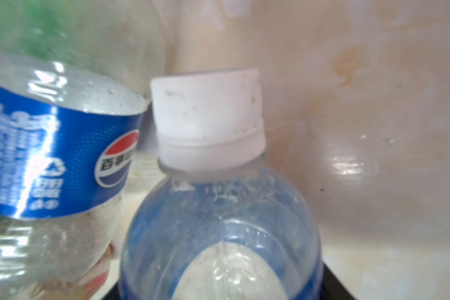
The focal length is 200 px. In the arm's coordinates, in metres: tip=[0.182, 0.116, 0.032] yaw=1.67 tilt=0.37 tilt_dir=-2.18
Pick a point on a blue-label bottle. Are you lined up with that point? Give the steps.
Blue-label bottle: at (53, 144)
Where the gripper would land: (235, 211)
Error right in the picture ~ -0.049 m
Error up in the picture ~ 0.051 m
Picture right, in the arm's axes = (cos(yaw), sin(yaw)) = (cos(1.67), sin(1.67)) = (-0.099, 0.995)
Picture up, in the arm's axes = (-sin(yaw), cos(yaw)) = (-0.995, -0.099)
Move = error right * picture right + error up * picture up = -0.049 * (-0.099, 0.995) + 0.051 * (-0.995, -0.099) = (-0.046, -0.054) m
New position = tip + move = (0.182, 0.116) + (-0.046, -0.054) = (0.136, 0.062) m
Length of the move = sqrt((-0.046)**2 + (-0.054)**2) = 0.071 m
Lined up (within 0.02 m)? 0.071 >= 0.02, so no
